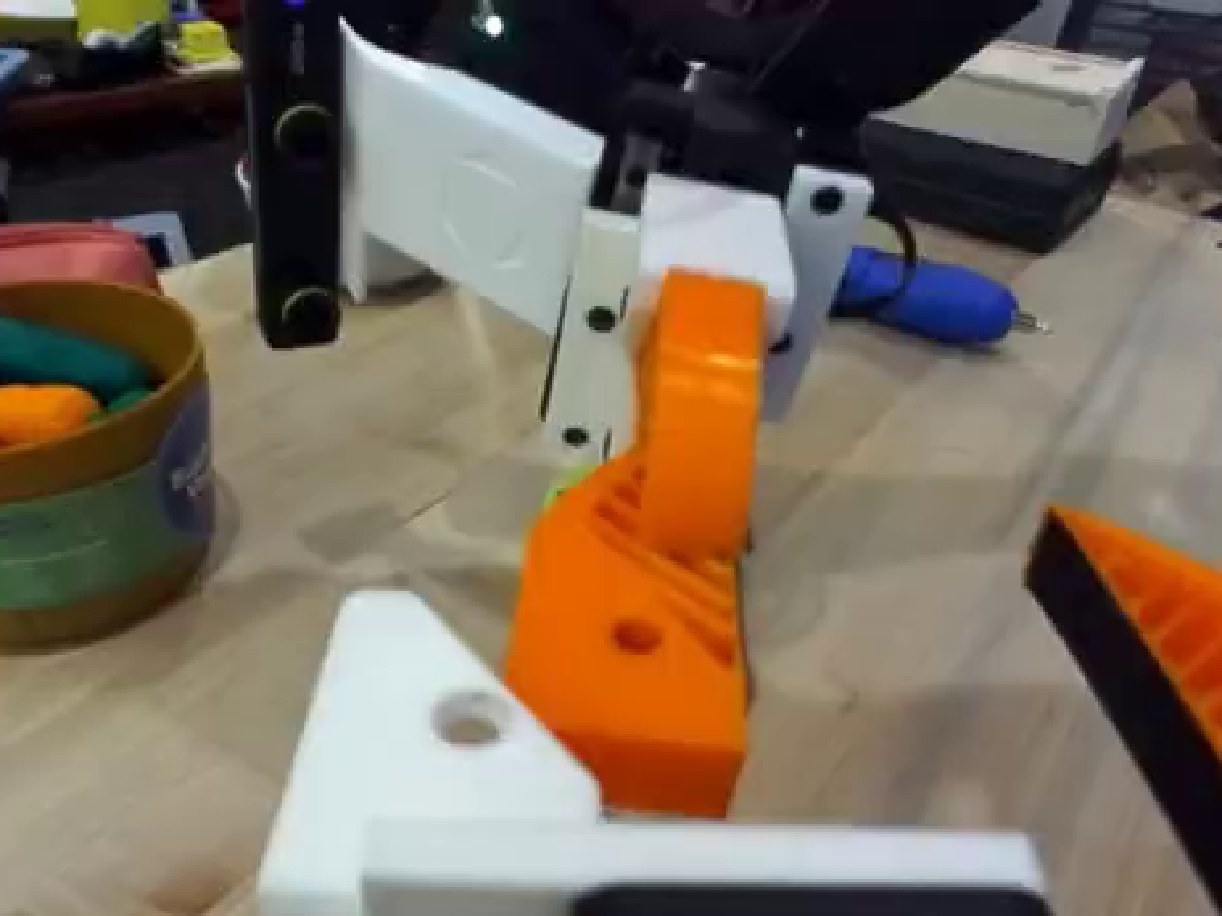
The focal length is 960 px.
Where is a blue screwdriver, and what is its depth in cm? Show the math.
Pixel: (954, 307)
Endpoints: (937, 338), (954, 269)
Apparent size = sqrt((954 - 937)^2 + (338 - 269)^2) = 71 px
True size: about 4.4 cm
Distance from the camera = focal length * true size / apparent size = 960 * 4.4 / 71 = 59.5 cm
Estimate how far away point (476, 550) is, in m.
0.44
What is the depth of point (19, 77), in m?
1.30
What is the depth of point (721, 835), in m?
0.10
